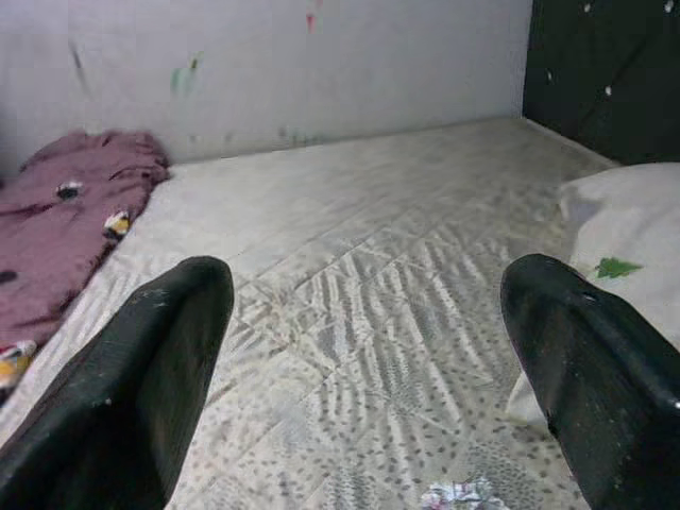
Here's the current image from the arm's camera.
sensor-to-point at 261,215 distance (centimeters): 106.6
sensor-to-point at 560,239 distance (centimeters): 82.9
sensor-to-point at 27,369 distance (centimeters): 69.7
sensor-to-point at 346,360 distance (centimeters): 62.6
